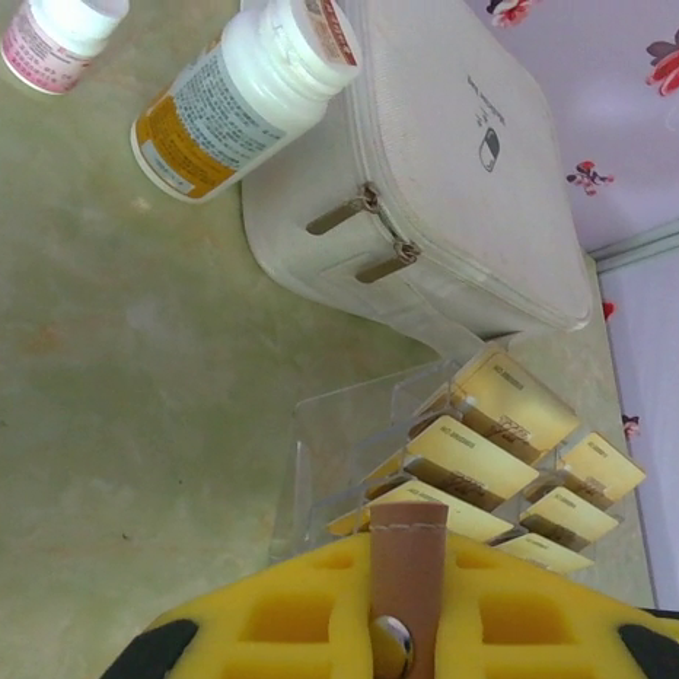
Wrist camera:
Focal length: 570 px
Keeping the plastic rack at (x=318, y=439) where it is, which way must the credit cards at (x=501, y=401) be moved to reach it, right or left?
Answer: left
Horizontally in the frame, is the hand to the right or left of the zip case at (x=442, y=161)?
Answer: left
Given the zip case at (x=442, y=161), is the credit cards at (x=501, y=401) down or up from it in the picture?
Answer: down
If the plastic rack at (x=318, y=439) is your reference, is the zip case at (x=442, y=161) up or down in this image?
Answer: up
